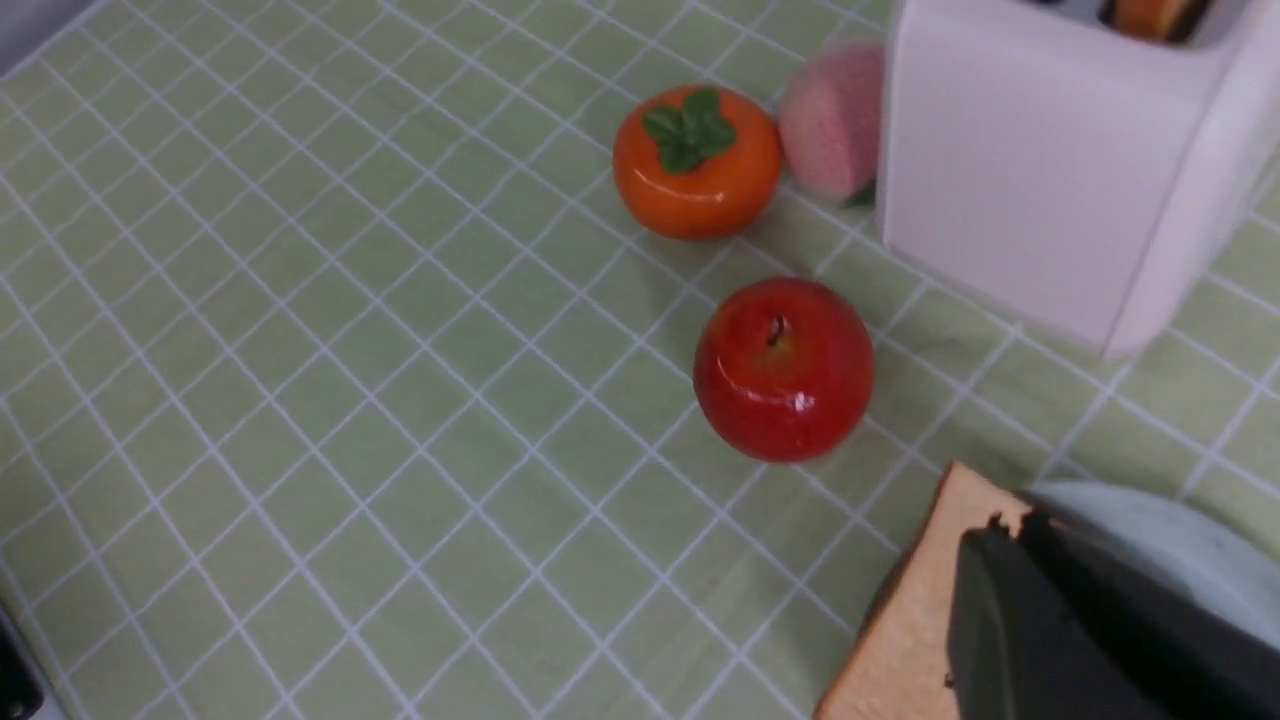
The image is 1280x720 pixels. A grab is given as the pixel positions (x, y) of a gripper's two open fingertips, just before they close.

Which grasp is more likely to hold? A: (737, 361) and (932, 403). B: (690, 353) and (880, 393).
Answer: B

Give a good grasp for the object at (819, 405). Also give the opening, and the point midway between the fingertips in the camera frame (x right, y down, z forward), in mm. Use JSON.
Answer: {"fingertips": [[685, 393], [882, 351]], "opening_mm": 90, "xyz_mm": [56, -2, 409]}

